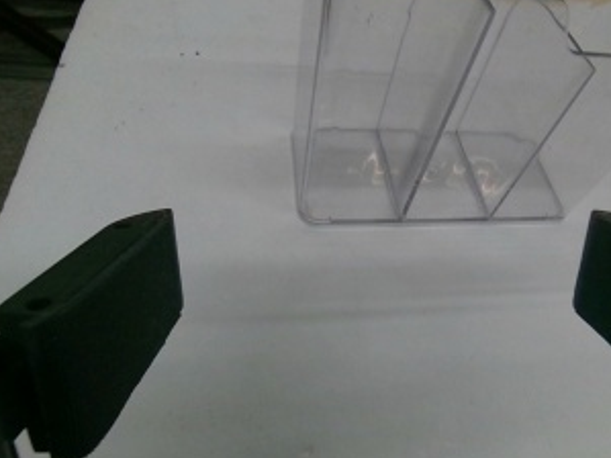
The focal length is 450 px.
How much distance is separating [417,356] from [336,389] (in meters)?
0.03

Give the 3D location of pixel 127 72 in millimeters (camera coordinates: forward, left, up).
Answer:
(231, 89, 79)

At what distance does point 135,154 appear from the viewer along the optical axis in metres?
0.20

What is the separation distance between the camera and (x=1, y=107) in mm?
1101

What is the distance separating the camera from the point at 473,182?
172mm

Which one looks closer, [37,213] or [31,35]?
[37,213]

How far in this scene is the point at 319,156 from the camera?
16.1 centimetres

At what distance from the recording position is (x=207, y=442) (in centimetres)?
13.7

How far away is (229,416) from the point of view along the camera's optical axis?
0.464 feet

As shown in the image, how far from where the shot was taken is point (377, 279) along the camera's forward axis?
0.569ft

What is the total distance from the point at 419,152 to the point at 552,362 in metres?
0.09

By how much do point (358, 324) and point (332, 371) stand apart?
0.02m

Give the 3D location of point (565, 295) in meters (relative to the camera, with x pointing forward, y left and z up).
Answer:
(0.176, -0.109, -0.028)

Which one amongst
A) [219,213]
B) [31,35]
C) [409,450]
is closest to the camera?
[409,450]

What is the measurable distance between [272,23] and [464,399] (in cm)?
23.2

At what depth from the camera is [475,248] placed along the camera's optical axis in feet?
0.61

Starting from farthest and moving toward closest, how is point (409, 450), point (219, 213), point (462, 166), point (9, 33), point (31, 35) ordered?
1. point (9, 33)
2. point (31, 35)
3. point (219, 213)
4. point (462, 166)
5. point (409, 450)

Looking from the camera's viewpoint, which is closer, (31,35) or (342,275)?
(342,275)

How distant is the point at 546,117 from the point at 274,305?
116 mm

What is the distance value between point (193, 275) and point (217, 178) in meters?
0.05

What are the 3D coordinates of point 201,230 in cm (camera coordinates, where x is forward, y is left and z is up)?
(18.0, 4.1, 0.0)

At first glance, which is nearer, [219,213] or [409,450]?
[409,450]

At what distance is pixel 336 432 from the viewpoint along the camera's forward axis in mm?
140
